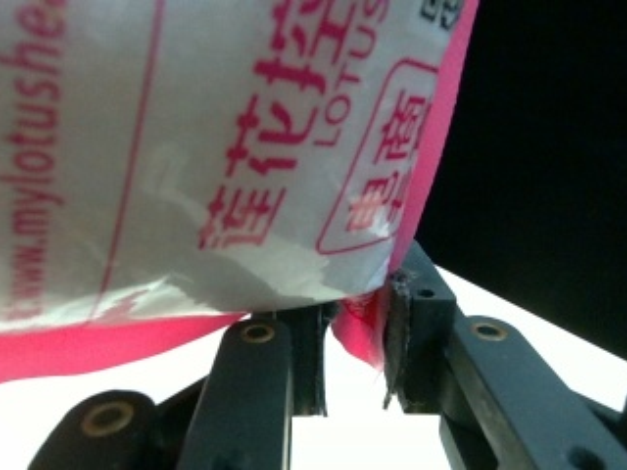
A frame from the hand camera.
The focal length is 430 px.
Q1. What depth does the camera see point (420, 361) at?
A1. Measured from the camera, point (420, 361) is 7.8 centimeters away.

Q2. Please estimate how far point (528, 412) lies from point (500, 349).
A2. A straight line from point (528, 412) to point (500, 349) would be 1.4 centimeters long.

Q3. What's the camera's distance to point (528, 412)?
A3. The z-distance from the camera to point (528, 412) is 5.5 centimeters.

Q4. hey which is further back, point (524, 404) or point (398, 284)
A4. Of point (524, 404) and point (398, 284), the one farther from the camera is point (398, 284).

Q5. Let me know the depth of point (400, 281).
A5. Relative to the camera, point (400, 281) sits at a depth of 8.1 centimeters.

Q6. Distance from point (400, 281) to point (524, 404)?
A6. The distance of point (524, 404) from point (400, 281) is about 3.1 centimeters.

